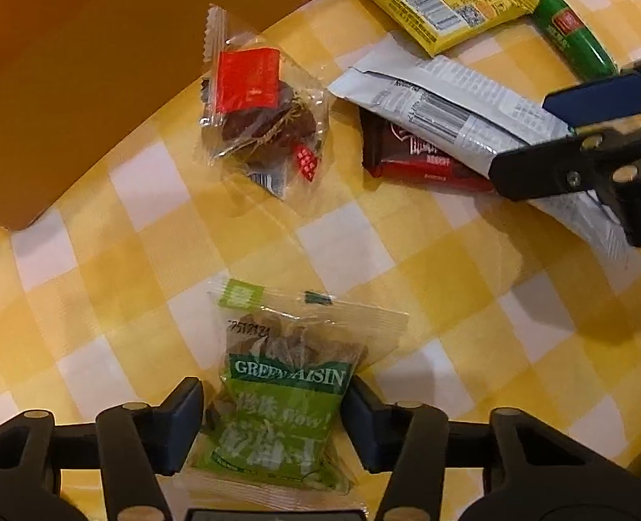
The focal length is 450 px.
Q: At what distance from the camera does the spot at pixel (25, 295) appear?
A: That's 0.166 m.
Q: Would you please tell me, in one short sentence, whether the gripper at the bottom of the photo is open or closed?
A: The gripper's jaws are open, with one on either side of a packet.
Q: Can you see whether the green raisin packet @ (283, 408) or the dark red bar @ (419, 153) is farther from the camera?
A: The dark red bar is the more distant one.
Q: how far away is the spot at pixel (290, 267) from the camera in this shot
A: Roughly 0.173 m.
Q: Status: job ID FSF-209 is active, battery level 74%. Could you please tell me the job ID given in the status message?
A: The job ID is FSF-209.
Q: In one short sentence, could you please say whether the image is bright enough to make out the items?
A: Yes, the lighting is bright enough to make out the items clearly.
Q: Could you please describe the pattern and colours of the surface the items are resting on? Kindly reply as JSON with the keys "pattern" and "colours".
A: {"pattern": "checked", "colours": ["yellow", "white"]}
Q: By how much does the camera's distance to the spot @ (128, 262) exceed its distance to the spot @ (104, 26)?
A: My estimate is 0.045 m.
